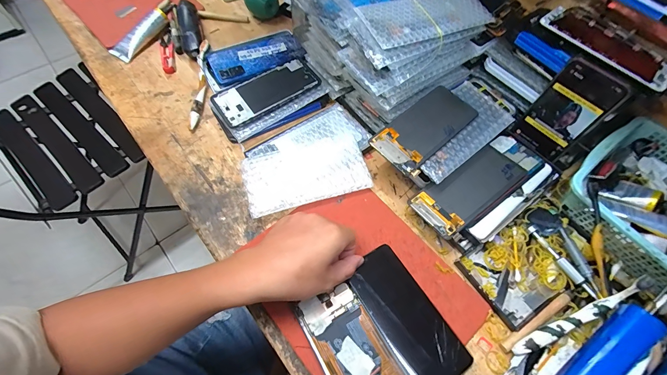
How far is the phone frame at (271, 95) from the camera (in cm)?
48.9
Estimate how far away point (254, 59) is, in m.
0.538
